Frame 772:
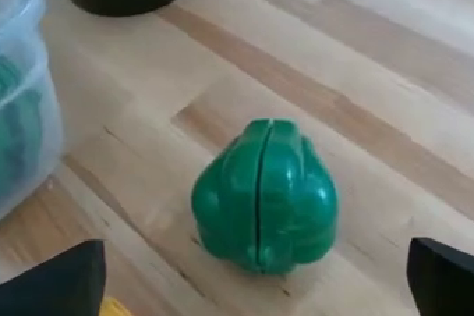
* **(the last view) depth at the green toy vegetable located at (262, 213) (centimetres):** 14
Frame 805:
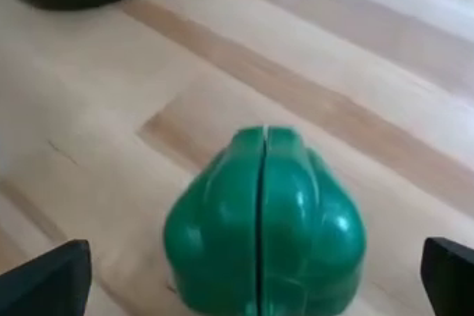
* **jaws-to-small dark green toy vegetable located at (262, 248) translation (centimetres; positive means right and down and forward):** [+0, -1, -1]
